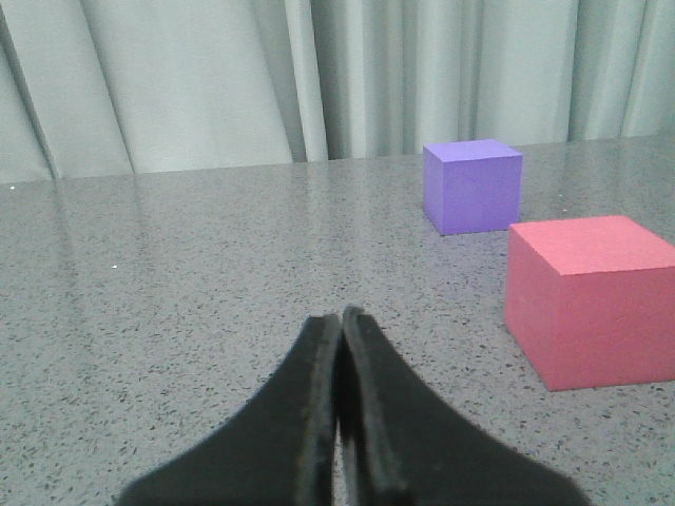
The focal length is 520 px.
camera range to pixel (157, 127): 0.633 m
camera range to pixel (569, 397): 0.228 m
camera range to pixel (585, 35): 0.638 m
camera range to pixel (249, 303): 0.325 m
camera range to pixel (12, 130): 0.609 m
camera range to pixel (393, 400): 0.080 m
